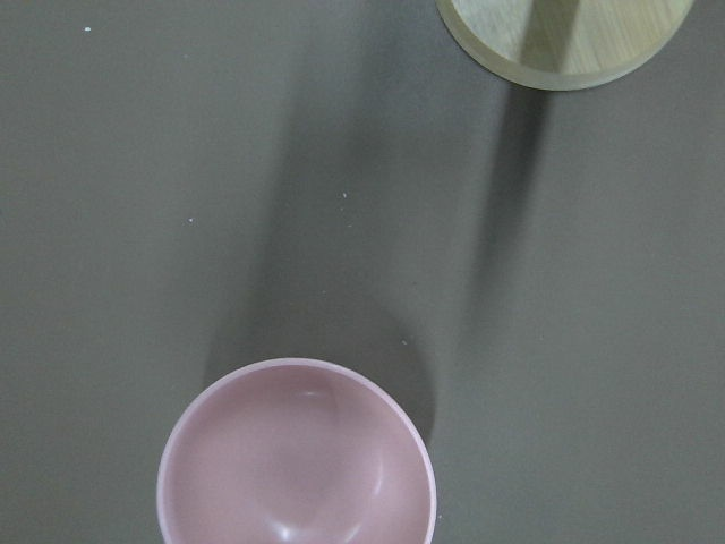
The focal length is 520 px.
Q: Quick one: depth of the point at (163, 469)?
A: 25.4 centimeters
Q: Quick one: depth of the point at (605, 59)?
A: 28.1 centimeters
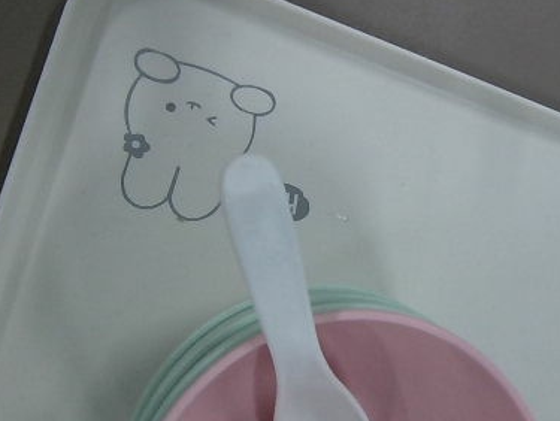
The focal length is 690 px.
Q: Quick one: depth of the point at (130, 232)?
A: 29.0 centimeters
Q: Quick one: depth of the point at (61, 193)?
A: 28.3 centimeters
